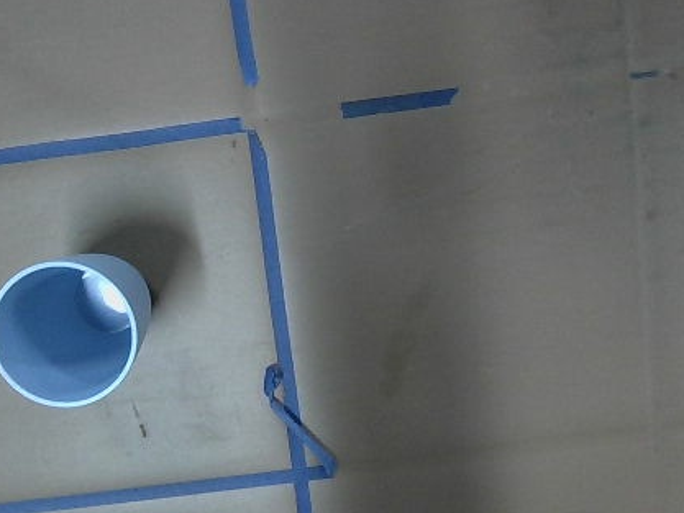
[request] How far back from the lens is the spot at pixel (440, 512)?
Options: 0.135 m | 0.528 m | 0.267 m
[reply] 0.528 m
[request] If I'm looking through this camera, how far away is the spot at pixel (401, 487)?
Options: 2.124 m | 1.055 m | 0.524 m | 4.278 m
[reply] 0.524 m
[request] From this vantage point, how far off is the spot at pixel (177, 69)?
Options: 0.732 m | 0.470 m
[reply] 0.470 m
[request] How far from the camera would you say the spot at pixel (637, 336) is?
Options: 0.884 m | 0.302 m | 0.517 m | 0.176 m
[reply] 0.517 m
[request] Say the depth of the spot at pixel (197, 171).
Options: 0.481 m | 0.159 m | 0.092 m | 0.277 m
[reply] 0.481 m
